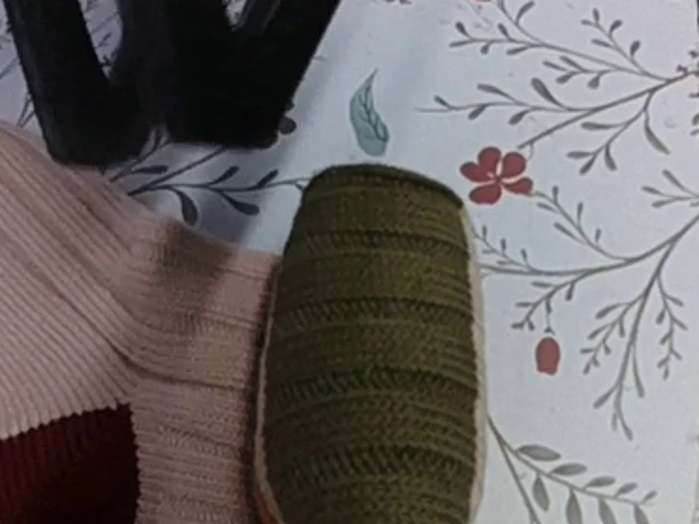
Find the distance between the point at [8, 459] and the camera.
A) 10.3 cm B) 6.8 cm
A)
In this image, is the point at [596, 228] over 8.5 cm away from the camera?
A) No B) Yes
B)
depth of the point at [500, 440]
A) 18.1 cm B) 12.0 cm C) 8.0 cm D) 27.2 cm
B)
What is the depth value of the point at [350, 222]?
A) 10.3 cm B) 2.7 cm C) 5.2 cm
A)
